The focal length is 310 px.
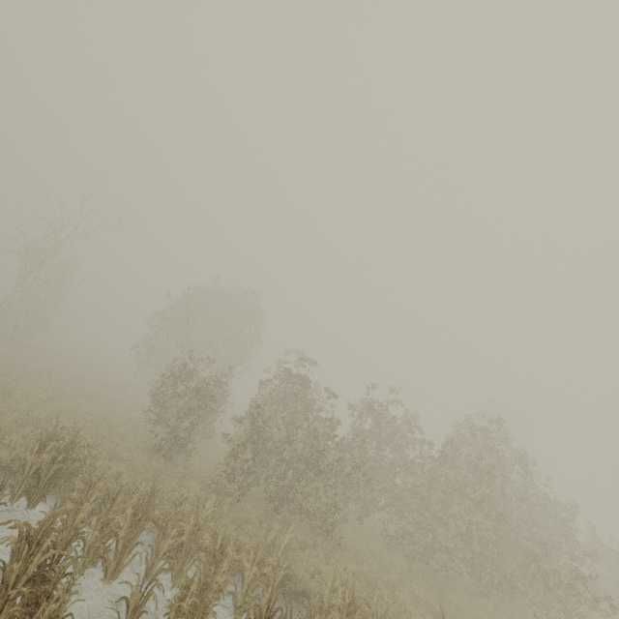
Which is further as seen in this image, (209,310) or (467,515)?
(209,310)

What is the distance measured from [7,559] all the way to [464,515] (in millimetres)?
14556

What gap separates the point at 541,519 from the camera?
15.6 m

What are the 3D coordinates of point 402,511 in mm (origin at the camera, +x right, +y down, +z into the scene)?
(4295, 9280, 14242)

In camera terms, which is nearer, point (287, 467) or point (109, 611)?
point (109, 611)

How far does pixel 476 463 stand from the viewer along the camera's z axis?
44.4 feet

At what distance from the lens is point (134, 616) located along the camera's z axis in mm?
5664

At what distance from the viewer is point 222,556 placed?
6816mm

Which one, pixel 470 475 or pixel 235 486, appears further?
pixel 470 475

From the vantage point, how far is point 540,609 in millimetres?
10891

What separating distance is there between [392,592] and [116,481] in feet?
33.8

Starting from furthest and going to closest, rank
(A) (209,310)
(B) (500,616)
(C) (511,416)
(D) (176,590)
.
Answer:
(C) (511,416) > (A) (209,310) > (B) (500,616) > (D) (176,590)

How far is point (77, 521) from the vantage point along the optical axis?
23.3 feet

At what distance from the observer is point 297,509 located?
13.4 meters

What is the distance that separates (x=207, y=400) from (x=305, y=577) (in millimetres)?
8186

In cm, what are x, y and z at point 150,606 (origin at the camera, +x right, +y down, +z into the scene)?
(-345, 644, 670)

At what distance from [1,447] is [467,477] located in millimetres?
17117

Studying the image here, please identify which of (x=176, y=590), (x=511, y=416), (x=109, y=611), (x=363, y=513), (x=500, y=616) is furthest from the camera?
(x=511, y=416)

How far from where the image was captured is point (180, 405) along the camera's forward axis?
1442 centimetres

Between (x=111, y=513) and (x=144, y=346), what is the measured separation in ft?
82.0

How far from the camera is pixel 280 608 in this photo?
5543 mm
